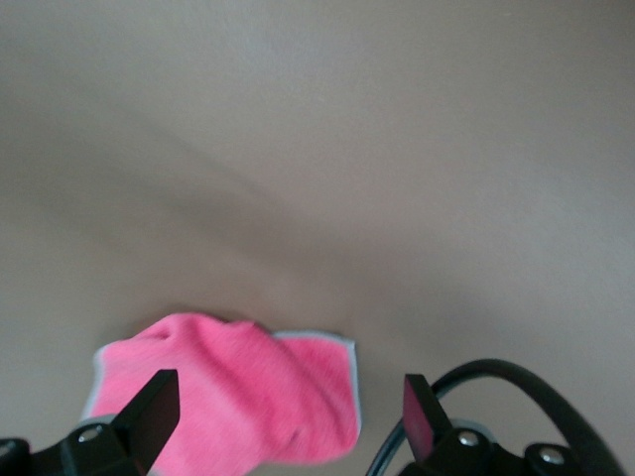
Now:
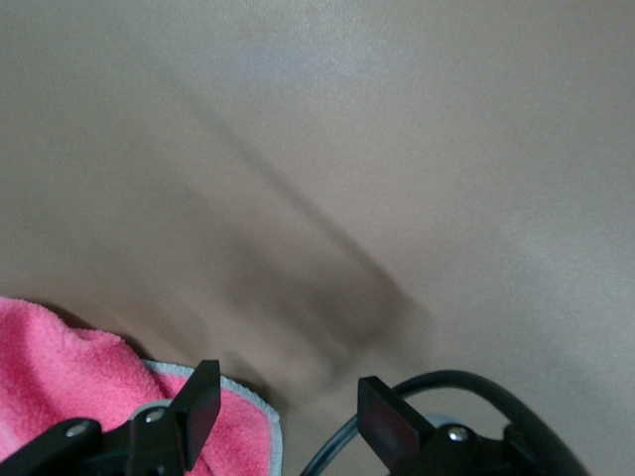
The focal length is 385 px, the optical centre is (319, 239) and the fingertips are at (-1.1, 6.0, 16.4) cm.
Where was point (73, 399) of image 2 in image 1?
[237, 360]
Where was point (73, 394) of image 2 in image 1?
[236, 357]
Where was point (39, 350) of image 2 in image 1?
[211, 337]
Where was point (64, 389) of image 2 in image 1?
[231, 355]
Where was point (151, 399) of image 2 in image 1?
[277, 351]
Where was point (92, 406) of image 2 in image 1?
[247, 362]
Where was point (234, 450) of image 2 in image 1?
[330, 372]
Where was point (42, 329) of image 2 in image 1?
[209, 326]
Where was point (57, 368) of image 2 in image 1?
[224, 345]
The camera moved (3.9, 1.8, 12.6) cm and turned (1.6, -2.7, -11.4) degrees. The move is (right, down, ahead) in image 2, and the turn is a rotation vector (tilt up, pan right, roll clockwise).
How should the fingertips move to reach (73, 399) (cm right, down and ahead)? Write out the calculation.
Same point in image 1: (237, 360)
Lens distortion: small
Without the rotation = (237, 360) rotated by (-1.6, 2.7, 11.4) degrees = (232, 354)
Shift in x = 232 - 73 = 159 px
Pixels from centre = 232 - 319 = -87 px
Depth = (focal length * move right - pixels from centre * move ahead) / shift = (385 * 3.9 - (-87) * 12.6) / 159 = (1501.5 - (-1096.2)) / 159 = 2597.7 / 159 = 16.3 cm
Right of the camera = (x - centre x) * depth / focal length = (73 - 319) * 16.3 / 385 = -10.4 cm
Down from the camera = (y - centre y) * depth / focal length = (399 - 239) * 16.3 / 385 = 6.8 cm
Offset = (right, down, depth) - fingertips = (-10.4, 6.8, 16.3) - (-1.1, 6.0, 16.4) = (-9.3, 0.8, -0.1) cm
Is that point where the fingertips would close? no
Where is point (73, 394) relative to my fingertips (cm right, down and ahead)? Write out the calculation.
Same point in image 1: (236, 357)
Lens distortion: small
Without the rotation = (236, 357) rotated by (-1.6, 2.7, 11.4) degrees = (231, 351)
Shift in x = 231 - 73 = 158 px
Pixels from centre = 231 - 319 = -88 px
Depth = (focal length * move right - pixels from centre * move ahead) / shift = (385 * 3.9 - (-88) * 12.6) / 158 = (1501.5 - (-1108.8)) / 158 = 2610.3 / 158 = 16.5 cm
Right of the camera: about -10.7 cm
Down from the camera: about 6.7 cm
Offset = (right, down, depth) - fingertips = (-10.7, 6.7, 16.5) - (-1.1, 6.0, 16.4) = (-9.6, 0.7, 0.1) cm
Is that point where the fingertips would close? no
